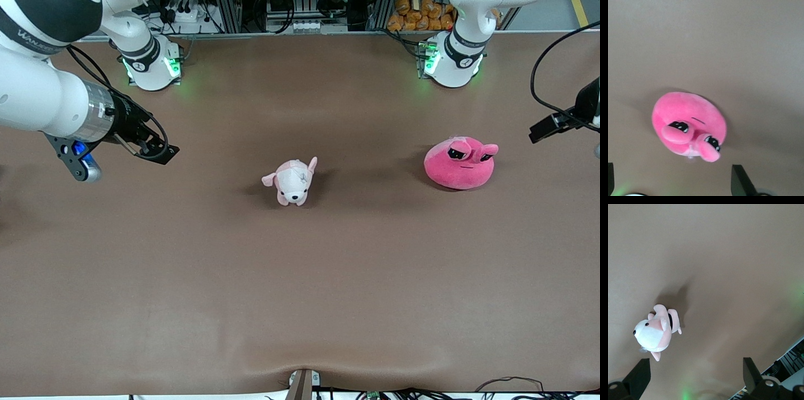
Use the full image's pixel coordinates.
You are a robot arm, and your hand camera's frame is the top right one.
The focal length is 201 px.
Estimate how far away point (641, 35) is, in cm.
50.2
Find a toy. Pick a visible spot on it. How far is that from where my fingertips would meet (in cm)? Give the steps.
Where the fingertips would meet: at (672, 176), depth ~ 16.4 cm
Toy: at (689, 124), depth ~ 40.9 cm
Ahead = object depth - fingertip depth = 40.9 - 16.4 = 24.5 cm
Right of the fingertips ~ 1.9 cm
Down from the fingertips ~ -1.3 cm
Straight-line distance = sqrt(ahead**2 + right**2 + down**2) = sqrt(24.5**2 + 1.9**2 + (-1.3)**2) = 24.6 cm
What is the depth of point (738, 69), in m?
0.504
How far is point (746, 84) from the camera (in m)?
0.513
